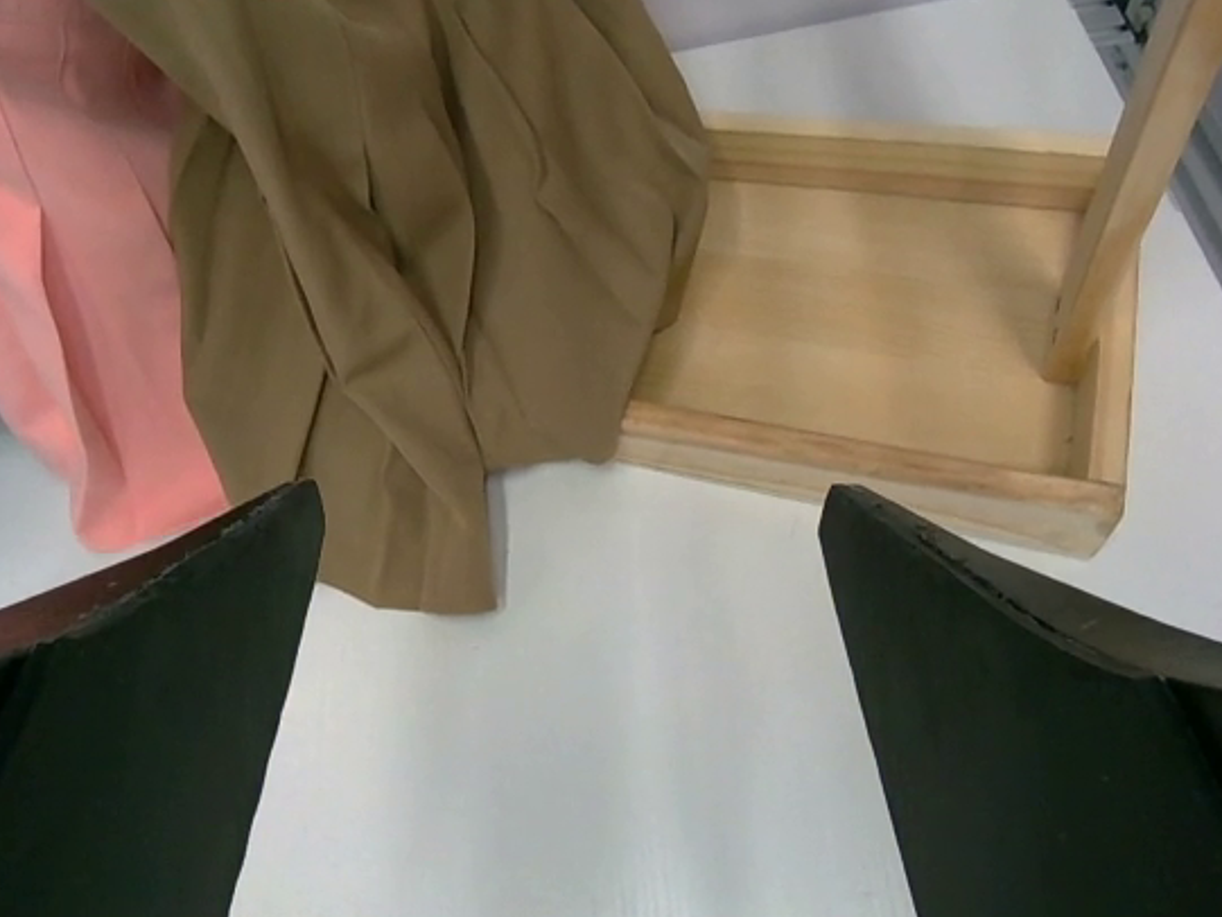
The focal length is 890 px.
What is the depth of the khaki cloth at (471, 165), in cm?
44.4
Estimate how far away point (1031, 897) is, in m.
0.084
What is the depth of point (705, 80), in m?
0.608
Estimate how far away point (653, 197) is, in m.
0.459
